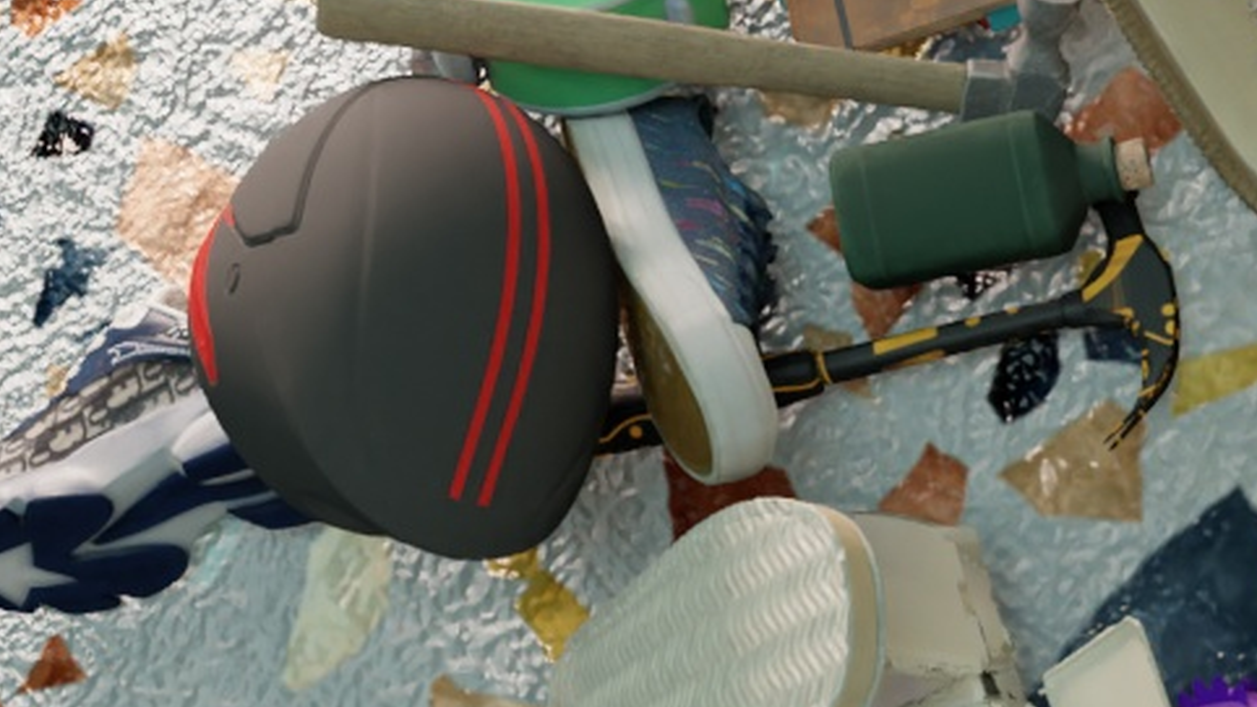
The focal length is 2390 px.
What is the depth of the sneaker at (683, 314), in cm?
105.6
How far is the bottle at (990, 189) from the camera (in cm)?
101.9
